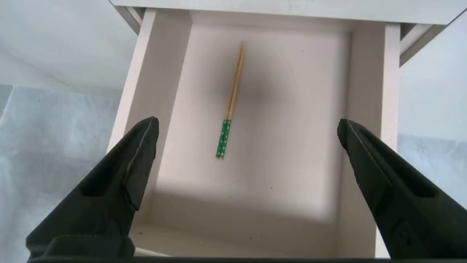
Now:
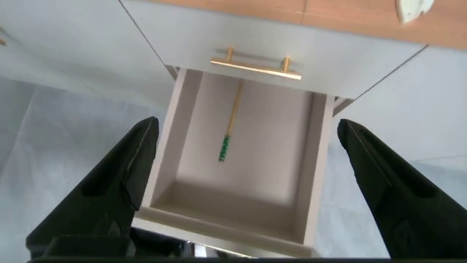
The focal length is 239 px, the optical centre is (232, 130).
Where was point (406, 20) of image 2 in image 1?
out of view
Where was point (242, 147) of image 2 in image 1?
[250, 135]
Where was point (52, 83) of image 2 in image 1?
[16, 79]
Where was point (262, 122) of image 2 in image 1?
[277, 98]
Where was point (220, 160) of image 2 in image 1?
[218, 157]
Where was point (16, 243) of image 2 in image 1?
out of view
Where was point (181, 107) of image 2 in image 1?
[149, 76]
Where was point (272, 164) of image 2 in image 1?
[297, 159]
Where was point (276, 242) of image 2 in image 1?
out of view
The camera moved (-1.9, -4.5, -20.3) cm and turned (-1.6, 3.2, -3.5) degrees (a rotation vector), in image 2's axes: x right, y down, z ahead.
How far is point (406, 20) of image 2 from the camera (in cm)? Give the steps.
Same point in image 1: out of view, so can't triangulate
Depth by eye: about 25.1 cm
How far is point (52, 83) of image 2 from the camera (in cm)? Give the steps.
Same point in image 1: (16, 79)
Lens distortion: small
Without the rotation = (16, 79) rotated by (1.6, -3.2, 3.5) degrees = (-7, 55)
Parallax in x = -7 - 52 = -59 px
Pixels from centre = -7 - 232 = -239 px
Depth = (focal length * move right - pixels from centre * move ahead) / parallax = (239 * (-1.9) - (-239) * (-20.3)) / (-59) = (-454.1 - 4851.7) / (-59) = -5305.8 / (-59) = 89.9 cm
